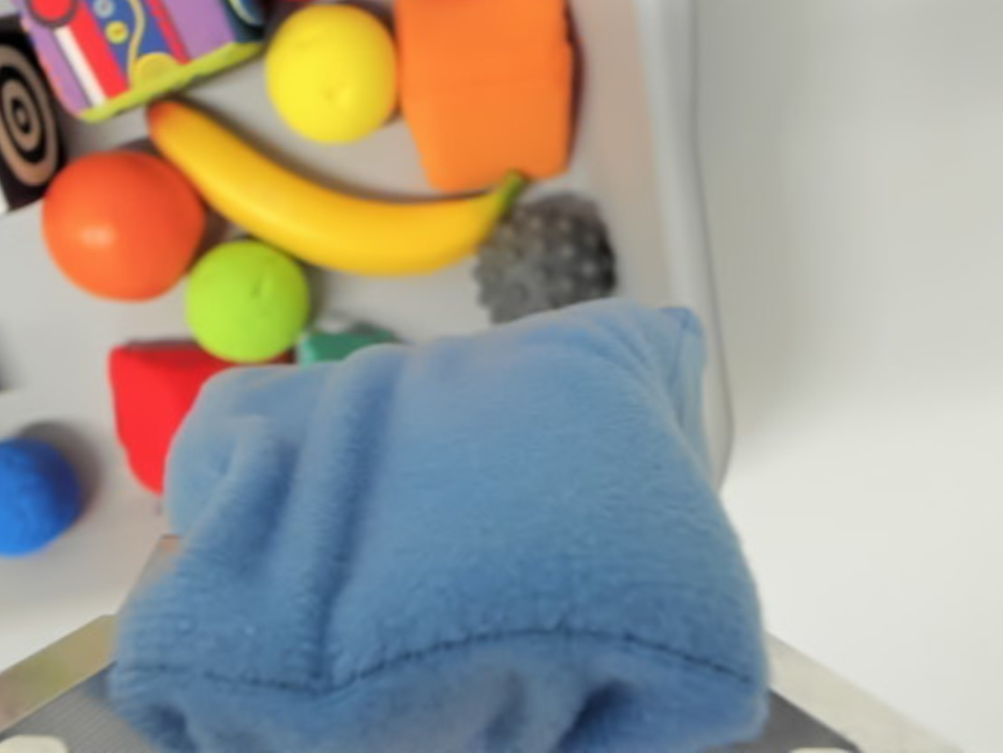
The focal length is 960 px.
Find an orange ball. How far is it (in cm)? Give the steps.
Location: (125, 217)
Edges: (44, 226), (204, 226)
Apparent size = 204 - 44 = 160 px
Physical size ≈ 6.8 cm
Distance = focal length × physical size / apparent size = 960 × 6.8 / 160 = 40.8 cm
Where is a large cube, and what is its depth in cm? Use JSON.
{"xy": [135, 0], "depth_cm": 37.6}
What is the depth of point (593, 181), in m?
0.449
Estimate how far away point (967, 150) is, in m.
0.476
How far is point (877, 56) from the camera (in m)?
0.465
